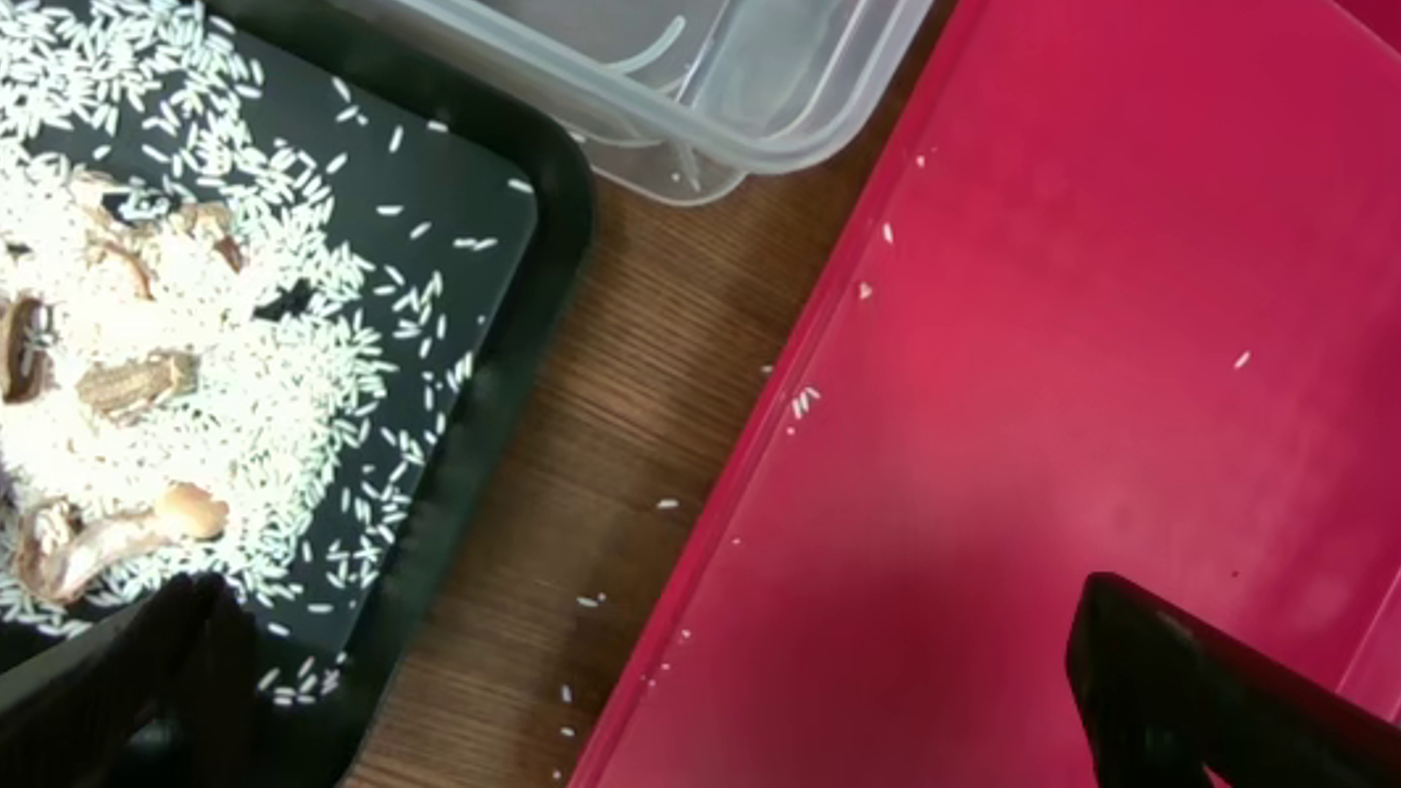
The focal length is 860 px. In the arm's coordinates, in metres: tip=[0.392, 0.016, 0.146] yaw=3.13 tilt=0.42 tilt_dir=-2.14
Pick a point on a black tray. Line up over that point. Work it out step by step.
Black tray: pixel (491, 370)
Going straight down, the gripper lands at: (539, 388)
Offset right in the picture ≈ -0.012 m
Offset up in the picture ≈ 0.003 m
Picture right, in the arm's axes = (cos(yaw), sin(yaw)) = (cos(3.13), sin(3.13)) = (-1.000, 0.012)
Picture up, in the arm's axes = (-sin(yaw), cos(yaw)) = (-0.012, -1.000)
Move = offset right × picture right + offset up × picture up = -0.012 × (-1.000, 0.012) + 0.003 × (-0.012, -1.000) = (0.012, -0.003) m
New position = tip + move = (0.392, 0.016) + (0.012, -0.003) = (0.404, 0.013) m
Distance to move = √(0.012² + (-0.003)²) = 0.012 m
Lined up to begin with (within 0.02 m)? 0.012 < 0.02, so yes
